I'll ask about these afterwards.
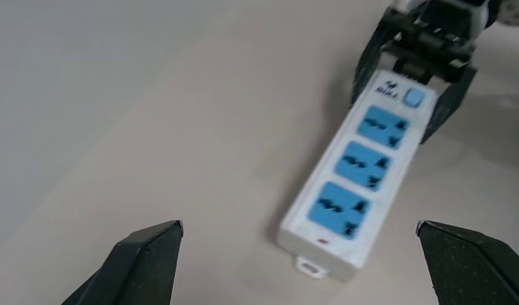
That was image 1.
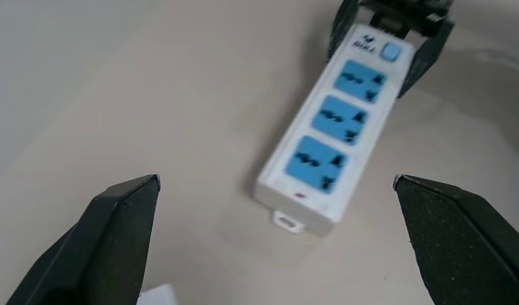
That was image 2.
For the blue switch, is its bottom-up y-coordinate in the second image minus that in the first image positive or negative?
positive
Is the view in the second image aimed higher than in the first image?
no
